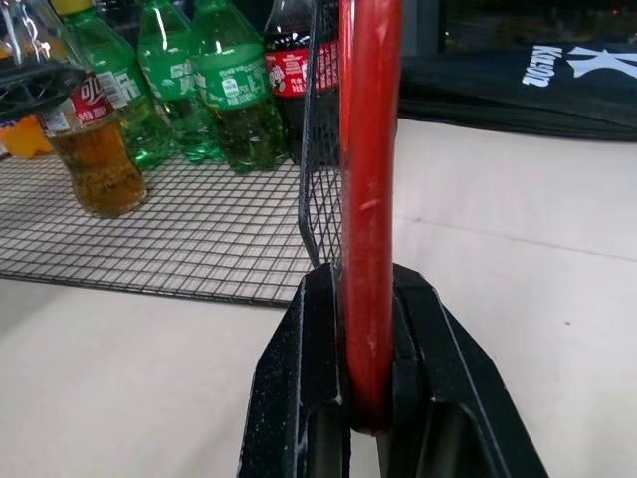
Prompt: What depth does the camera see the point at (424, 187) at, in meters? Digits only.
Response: 0.307

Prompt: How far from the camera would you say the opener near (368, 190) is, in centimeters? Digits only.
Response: 5.5

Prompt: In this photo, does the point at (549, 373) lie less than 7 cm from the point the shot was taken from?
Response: No

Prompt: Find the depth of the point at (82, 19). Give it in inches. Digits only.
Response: 12.5

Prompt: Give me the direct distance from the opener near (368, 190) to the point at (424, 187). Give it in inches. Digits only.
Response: 10.5

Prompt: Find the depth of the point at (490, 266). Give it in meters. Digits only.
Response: 0.227

